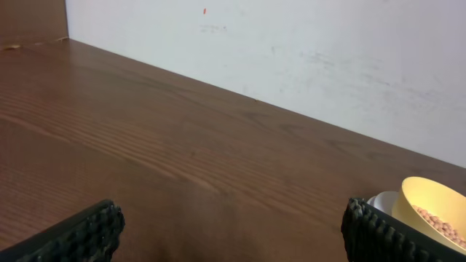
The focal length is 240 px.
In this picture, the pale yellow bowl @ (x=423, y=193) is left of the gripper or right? Confirmed: right.
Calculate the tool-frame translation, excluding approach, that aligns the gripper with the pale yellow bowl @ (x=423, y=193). It's 266 mm to the right and 150 mm down in the gripper's frame.
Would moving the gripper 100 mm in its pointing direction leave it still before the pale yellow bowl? yes
